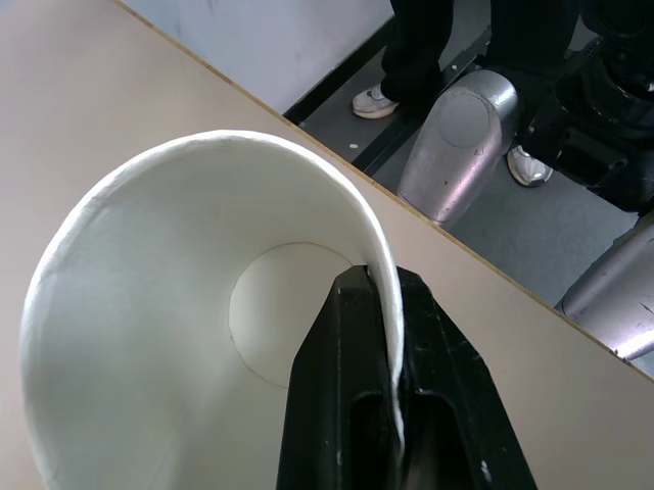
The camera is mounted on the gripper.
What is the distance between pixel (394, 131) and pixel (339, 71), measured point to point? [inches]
8.7
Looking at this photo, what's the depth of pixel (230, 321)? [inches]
5.3
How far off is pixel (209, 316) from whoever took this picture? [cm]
12.6
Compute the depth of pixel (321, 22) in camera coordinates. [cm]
91.5
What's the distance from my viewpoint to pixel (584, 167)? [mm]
320
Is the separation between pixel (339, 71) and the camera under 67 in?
Yes
